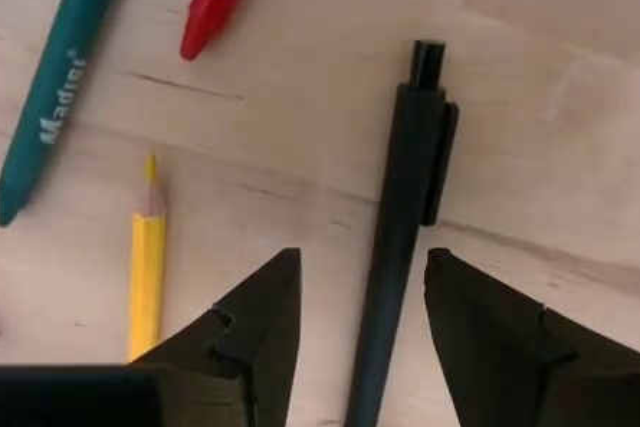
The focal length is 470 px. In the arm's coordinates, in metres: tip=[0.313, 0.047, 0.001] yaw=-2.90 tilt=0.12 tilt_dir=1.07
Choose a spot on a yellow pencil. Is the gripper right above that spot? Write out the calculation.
Yellow pencil: at (145, 263)
Spot straight below the gripper: (368, 253)
Error right in the picture: about -0.054 m
Error up in the picture: about -0.003 m
Picture right, in the arm's axes = (cos(yaw), sin(yaw)) = (cos(-2.90), sin(-2.90)) = (-0.971, -0.239)
Picture up, in the arm's axes = (-sin(yaw), cos(yaw)) = (0.239, -0.971)
Move = error right * picture right + error up * picture up = -0.054 * (-0.971, -0.239) + (-0.003) * (0.239, -0.971) = (0.052, 0.016) m
New position = tip + move = (0.313, 0.047) + (0.052, 0.016) = (0.365, 0.063) m
Distance to move = sqrt(0.052^2 + 0.016^2) = 0.054 m
Lined up (within 0.02 m)? 0.054 >= 0.02, so no
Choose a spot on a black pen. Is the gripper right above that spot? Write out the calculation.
Black pen: at (400, 184)
Spot straight below the gripper: (368, 253)
Error right in the picture: about 0.006 m
Error up in the picture: about 0.019 m
Picture right, in the arm's axes = (cos(yaw), sin(yaw)) = (cos(-2.90), sin(-2.90)) = (-0.971, -0.239)
Picture up, in the arm's axes = (-sin(yaw), cos(yaw)) = (0.239, -0.971)
Move = error right * picture right + error up * picture up = 0.006 * (-0.971, -0.239) + 0.019 * (0.239, -0.971) = (-0.001, -0.020) m
New position = tip + move = (0.313, 0.047) + (-0.001, -0.020) = (0.312, 0.027) m
Distance to move = sqrt((-0.001)^2 + (-0.020)^2) = 0.02002 m
Lined up (within 0.02 m)? 0.02002 >= 0.02, so no
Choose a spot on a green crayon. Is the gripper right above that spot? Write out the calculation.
Green crayon: at (62, 76)
Spot straight below the gripper: (368, 253)
Error right in the picture: about -0.066 m
Error up in the picture: about 0.043 m
Picture right, in the arm's axes = (cos(yaw), sin(yaw)) = (cos(-2.90), sin(-2.90)) = (-0.971, -0.239)
Picture up, in the arm's axes = (-sin(yaw), cos(yaw)) = (0.239, -0.971)
Move = error right * picture right + error up * picture up = -0.066 * (-0.971, -0.239) + 0.043 * (0.239, -0.971) = (0.074, -0.026) m
New position = tip + move = (0.313, 0.047) + (0.074, -0.026) = (0.387, 0.021) m
Distance to move = sqrt(0.074^2 + (-0.026)^2) = 0.078 m
Lined up (within 0.02 m)? 0.078 >= 0.02, so no
